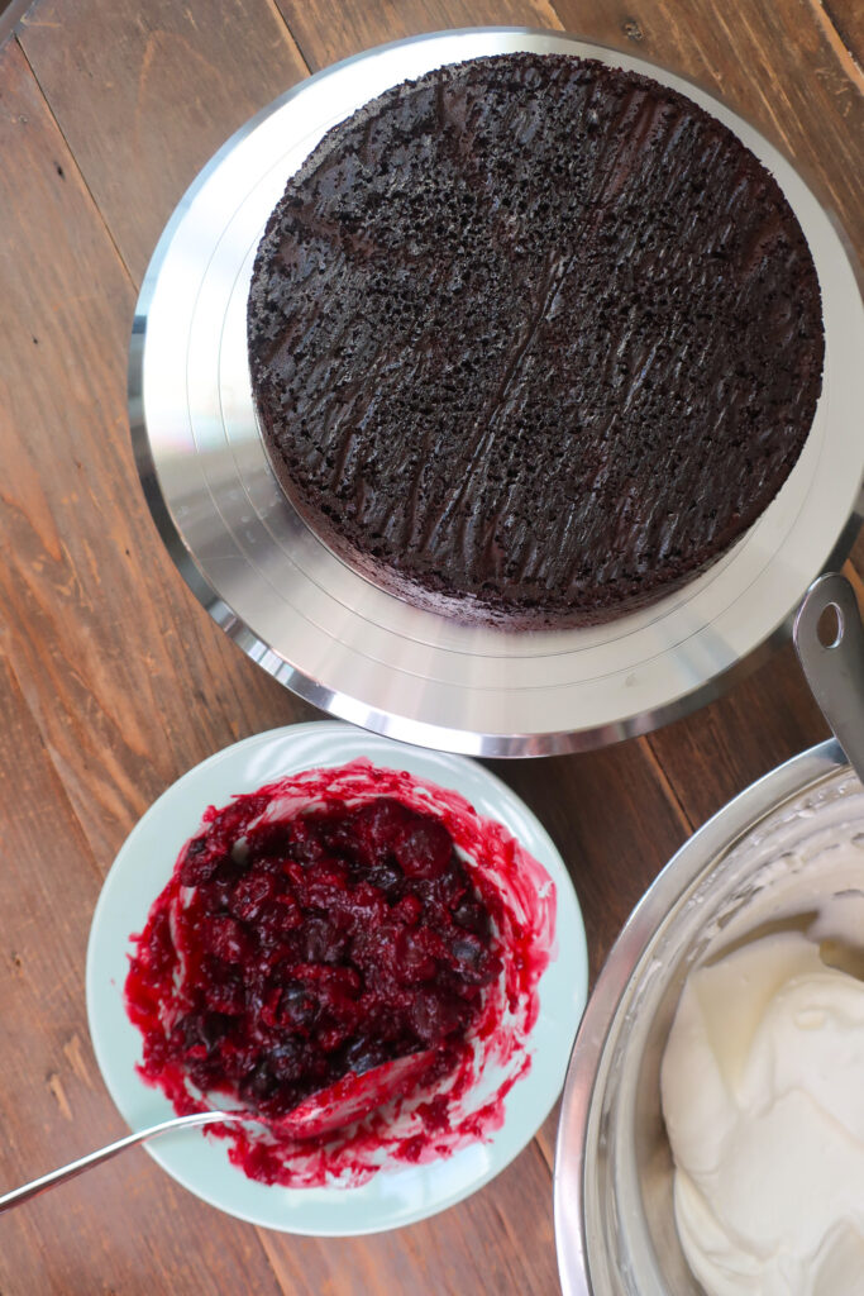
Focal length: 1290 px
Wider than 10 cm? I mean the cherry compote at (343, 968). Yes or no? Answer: Yes
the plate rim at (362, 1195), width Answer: Approximately 20.8 cm
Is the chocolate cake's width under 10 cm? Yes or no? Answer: No
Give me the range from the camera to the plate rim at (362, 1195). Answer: Approximately 53.6 cm
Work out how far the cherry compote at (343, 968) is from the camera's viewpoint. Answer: Approximately 54.0 cm
